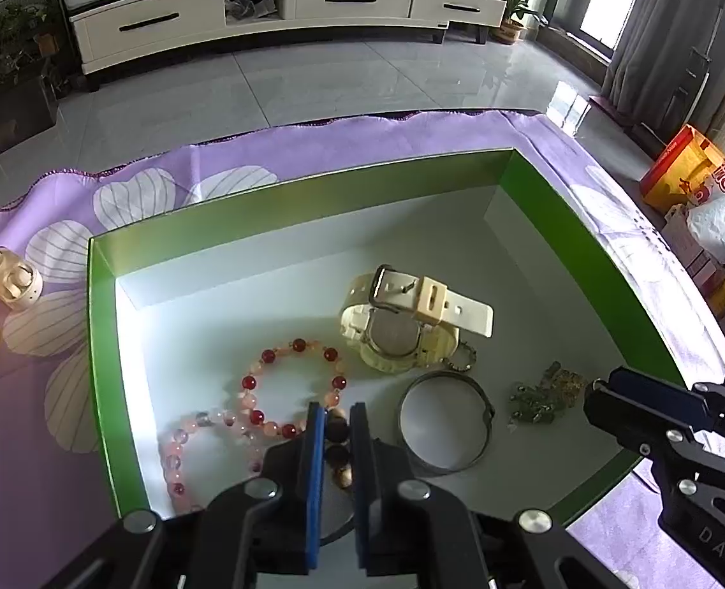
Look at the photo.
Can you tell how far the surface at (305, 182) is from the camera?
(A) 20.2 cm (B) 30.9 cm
A
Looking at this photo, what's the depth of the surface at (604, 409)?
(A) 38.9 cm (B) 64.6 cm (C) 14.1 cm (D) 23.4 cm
C
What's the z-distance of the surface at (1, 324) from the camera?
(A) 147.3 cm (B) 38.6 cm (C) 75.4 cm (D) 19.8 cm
D
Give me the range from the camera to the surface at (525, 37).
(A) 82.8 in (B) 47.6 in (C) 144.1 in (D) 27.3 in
A
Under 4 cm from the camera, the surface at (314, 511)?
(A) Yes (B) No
B
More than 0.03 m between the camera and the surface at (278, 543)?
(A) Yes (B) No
A
